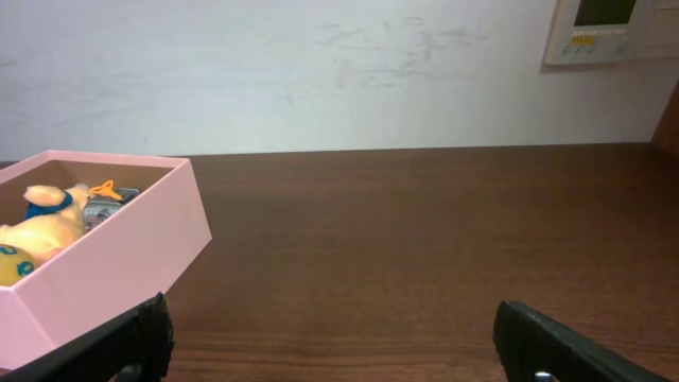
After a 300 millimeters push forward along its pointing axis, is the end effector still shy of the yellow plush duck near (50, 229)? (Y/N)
N
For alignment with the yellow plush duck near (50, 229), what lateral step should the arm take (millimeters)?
279 millimeters to the left
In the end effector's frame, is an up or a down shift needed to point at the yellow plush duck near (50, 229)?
down
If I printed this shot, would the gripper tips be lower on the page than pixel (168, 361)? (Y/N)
N
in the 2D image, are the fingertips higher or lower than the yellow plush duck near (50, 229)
lower
